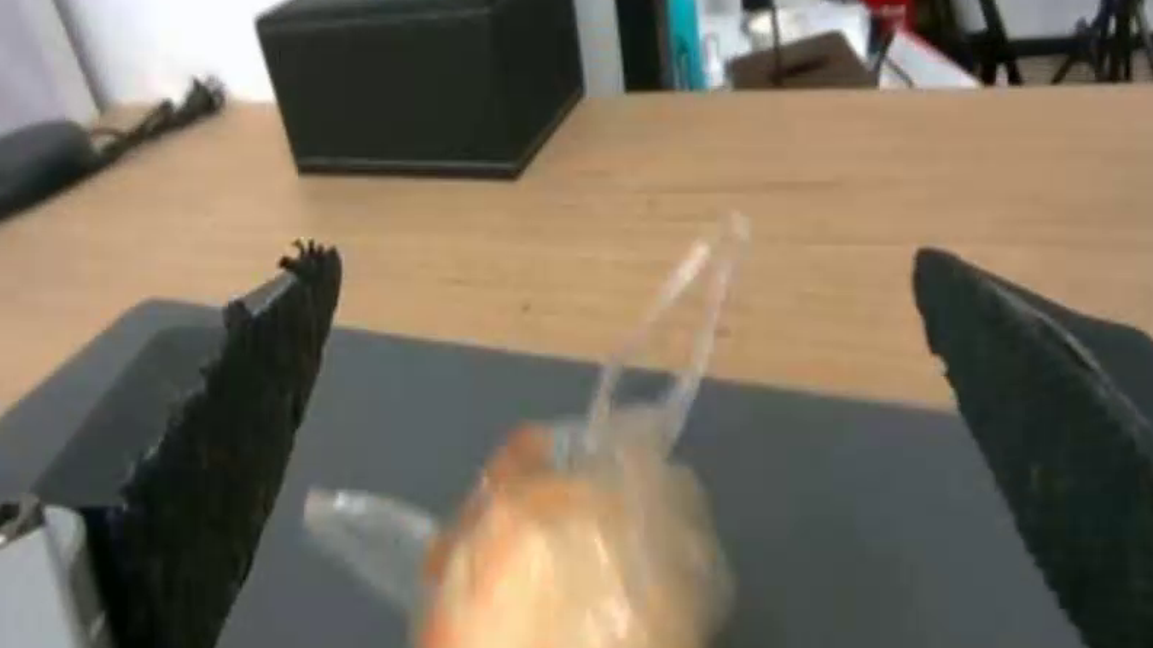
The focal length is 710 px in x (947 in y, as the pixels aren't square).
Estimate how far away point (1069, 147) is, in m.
0.374
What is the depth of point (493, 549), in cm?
19.0
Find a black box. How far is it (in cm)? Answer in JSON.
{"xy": [439, 77], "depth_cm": 47.1}
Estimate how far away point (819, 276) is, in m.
0.340
